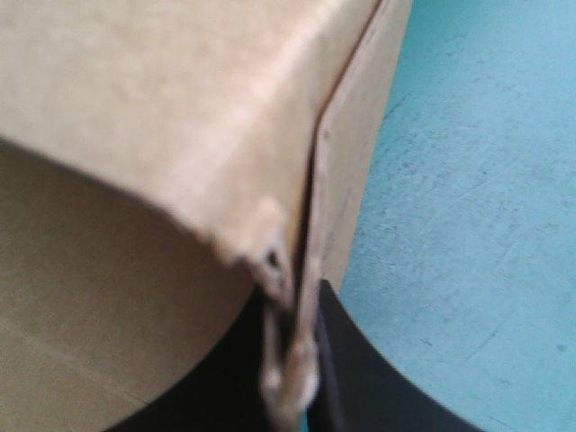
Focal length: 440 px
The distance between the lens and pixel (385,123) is 325 mm.
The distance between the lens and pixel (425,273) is 279 mm.
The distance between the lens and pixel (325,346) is 85 mm.
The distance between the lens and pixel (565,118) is 316 mm.
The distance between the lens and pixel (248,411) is 64 mm.
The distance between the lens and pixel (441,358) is 259 mm.
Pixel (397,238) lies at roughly 289 mm from the camera.
